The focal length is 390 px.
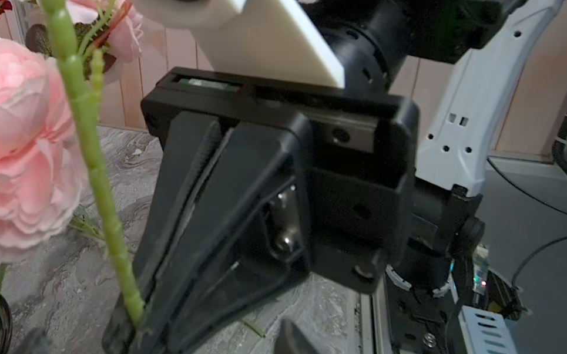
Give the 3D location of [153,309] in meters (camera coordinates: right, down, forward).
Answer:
(-0.034, 0.032, 0.103)

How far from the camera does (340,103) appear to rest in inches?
5.33

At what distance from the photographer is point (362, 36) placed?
169 millimetres

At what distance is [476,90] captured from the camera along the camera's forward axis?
0.454 m

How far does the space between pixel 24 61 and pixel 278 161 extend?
9.0 cm

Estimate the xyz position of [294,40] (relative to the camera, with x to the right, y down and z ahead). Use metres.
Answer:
(0.002, -0.037, 0.118)

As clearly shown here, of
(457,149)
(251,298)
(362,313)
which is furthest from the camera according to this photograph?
(362,313)

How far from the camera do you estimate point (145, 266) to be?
109 millimetres

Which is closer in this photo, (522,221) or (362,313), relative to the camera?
(362,313)

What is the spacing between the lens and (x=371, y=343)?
507mm

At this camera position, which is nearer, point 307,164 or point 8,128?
point 8,128

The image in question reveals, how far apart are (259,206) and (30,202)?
73 mm

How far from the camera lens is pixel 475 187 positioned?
483 millimetres

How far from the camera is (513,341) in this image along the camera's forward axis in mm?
537

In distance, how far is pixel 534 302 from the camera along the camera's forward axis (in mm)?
581

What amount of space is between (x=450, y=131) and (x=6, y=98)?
44.5 centimetres

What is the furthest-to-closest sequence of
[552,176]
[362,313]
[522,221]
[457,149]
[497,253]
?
[552,176] → [522,221] → [497,253] → [362,313] → [457,149]

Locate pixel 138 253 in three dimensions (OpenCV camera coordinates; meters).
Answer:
(-0.042, 0.021, 0.112)

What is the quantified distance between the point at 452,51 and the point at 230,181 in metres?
0.147

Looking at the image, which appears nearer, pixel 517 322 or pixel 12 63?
pixel 12 63

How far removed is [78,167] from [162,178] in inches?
1.37

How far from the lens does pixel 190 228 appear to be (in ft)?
0.372

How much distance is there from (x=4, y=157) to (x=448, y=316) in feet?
1.685
